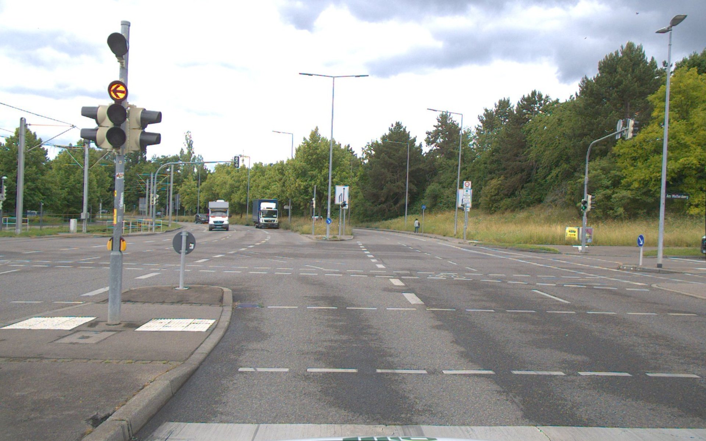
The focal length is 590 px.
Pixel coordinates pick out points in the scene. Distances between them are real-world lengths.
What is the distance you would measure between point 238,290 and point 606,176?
4407 centimetres

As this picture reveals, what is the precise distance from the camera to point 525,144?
72460 mm

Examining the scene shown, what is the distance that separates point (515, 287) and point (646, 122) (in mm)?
43916

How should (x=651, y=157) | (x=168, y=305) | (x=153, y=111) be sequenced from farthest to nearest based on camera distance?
(x=651, y=157)
(x=168, y=305)
(x=153, y=111)

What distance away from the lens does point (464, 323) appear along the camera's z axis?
876 centimetres

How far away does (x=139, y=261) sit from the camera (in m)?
19.6

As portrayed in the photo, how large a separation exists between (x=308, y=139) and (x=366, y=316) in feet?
179

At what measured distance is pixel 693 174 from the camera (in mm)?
47629

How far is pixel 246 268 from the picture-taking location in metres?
17.4

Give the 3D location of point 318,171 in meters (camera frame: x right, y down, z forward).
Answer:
(-4.18, -4.54, 61.76)

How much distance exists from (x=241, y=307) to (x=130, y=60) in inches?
163

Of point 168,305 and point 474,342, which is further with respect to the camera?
point 168,305

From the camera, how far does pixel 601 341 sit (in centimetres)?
771

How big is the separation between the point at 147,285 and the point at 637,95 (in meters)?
50.1

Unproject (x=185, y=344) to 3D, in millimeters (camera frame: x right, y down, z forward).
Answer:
(-2027, 1416, 6930)

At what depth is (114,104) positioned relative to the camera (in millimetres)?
7887

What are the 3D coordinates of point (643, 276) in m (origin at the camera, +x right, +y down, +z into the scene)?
(8.42, 1.68, 17.56)

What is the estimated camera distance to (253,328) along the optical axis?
27.0 ft

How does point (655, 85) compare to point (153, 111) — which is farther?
point (655, 85)

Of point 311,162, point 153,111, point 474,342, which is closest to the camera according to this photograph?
point 474,342

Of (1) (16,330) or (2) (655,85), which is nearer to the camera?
(1) (16,330)

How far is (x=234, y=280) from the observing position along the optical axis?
14.0m

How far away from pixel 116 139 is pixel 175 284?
19.5ft
